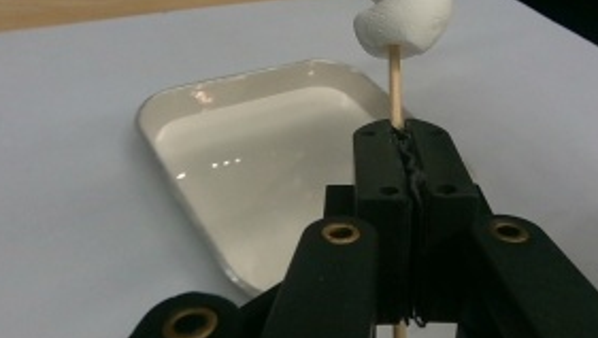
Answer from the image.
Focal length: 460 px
Let me know whether the spot at pixel (x=403, y=268) is farther from the camera than 34 mm. (Y/N) Y
Let me know whether the tray at (x=254, y=154) is farther from the camera than 560 mm. (Y/N) N
Let me know whether the spot at pixel (x=505, y=32) is farther from the camera than 800 mm. (Y/N) N
Let me know whether the spot at pixel (x=235, y=166) is farther from the camera than 120 mm. (Y/N) Y
Let me know whether the spot at pixel (x=269, y=141) is farther from the camera than 200 mm. (Y/N) Y
Let me know whether the spot at pixel (x=582, y=109) is farther from the camera than 100 mm. (Y/N) Y
